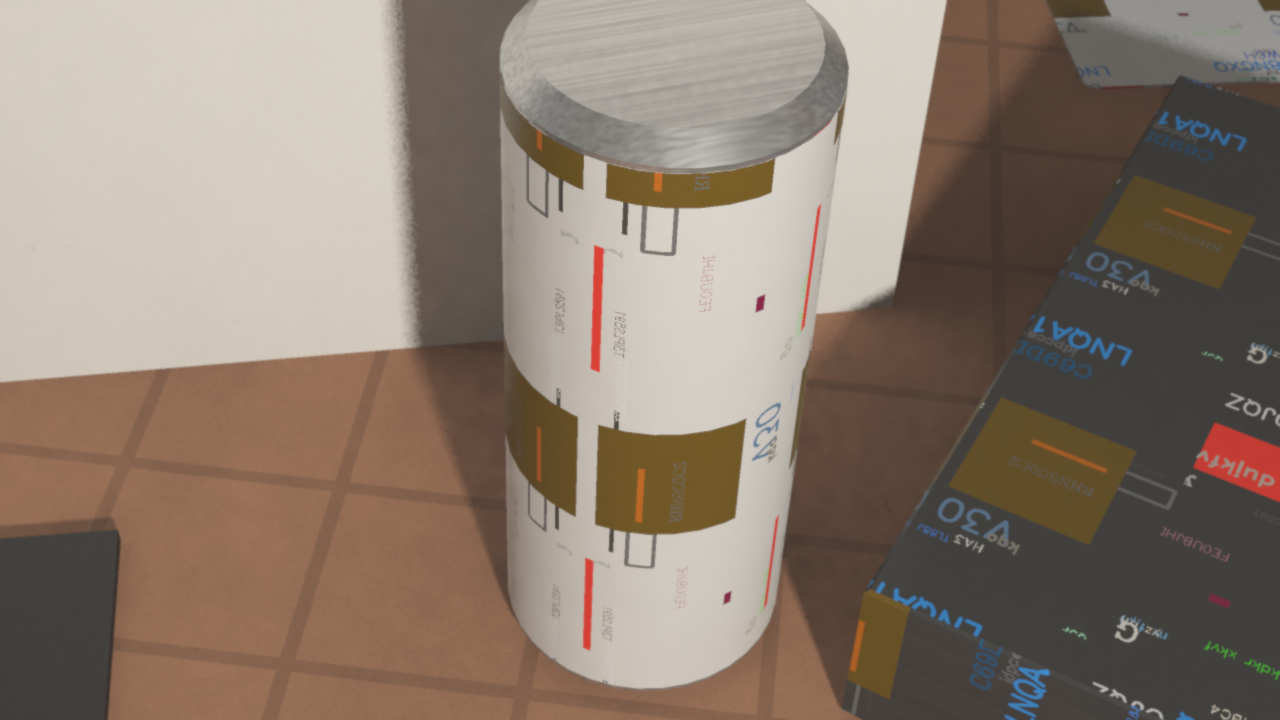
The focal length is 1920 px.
What's the camera's distance to the can at pixel [659, 319]?
A: 29.4 centimeters
B: 15.5 centimeters
C: 55.6 centimeters
-> A: 29.4 centimeters
please estimate depth for the surface at [222, 523]
A: 39.2 centimeters
B: 27.6 centimeters
-> A: 39.2 centimeters
In three-dimensional space, how far apart are the surface at [222, 523] and the can at pixel [659, 319]?
A: 13.8 centimeters
B: 7.6 centimeters
C: 4.2 centimeters
D: 2.4 centimeters
-> A: 13.8 centimeters
The surface at [943, 524] from the surface at [968, 630], distance?
A: 9.8 centimeters
B: 19.8 centimeters
C: 4.9 centimeters
D: 2.4 centimeters
-> D: 2.4 centimeters
Report the depth value at the surface at [596, 437].
A: 63.7 centimeters
B: 128.5 centimeters
C: 31.5 centimeters
-> C: 31.5 centimeters
Looking at this photo, is the surface at [968, 630] farther from the camera than the surface at [2, 369]?
A: Yes
B: No
-> B: No
